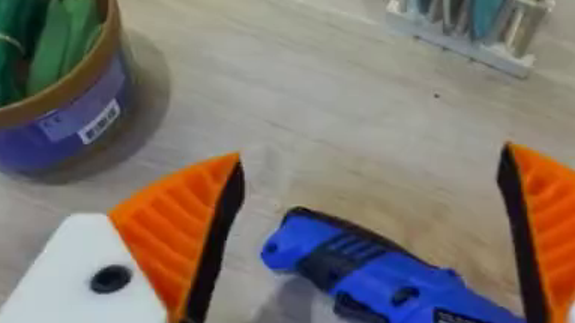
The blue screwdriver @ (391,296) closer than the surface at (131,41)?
yep
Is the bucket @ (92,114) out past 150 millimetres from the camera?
yep
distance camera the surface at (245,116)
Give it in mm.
Close to 423 millimetres.
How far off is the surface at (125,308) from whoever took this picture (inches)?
It's roughly 4.6 inches from the lens.
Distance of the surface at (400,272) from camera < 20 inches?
yep
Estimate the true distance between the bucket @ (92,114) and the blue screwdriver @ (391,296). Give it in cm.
About 21.6 centimetres.
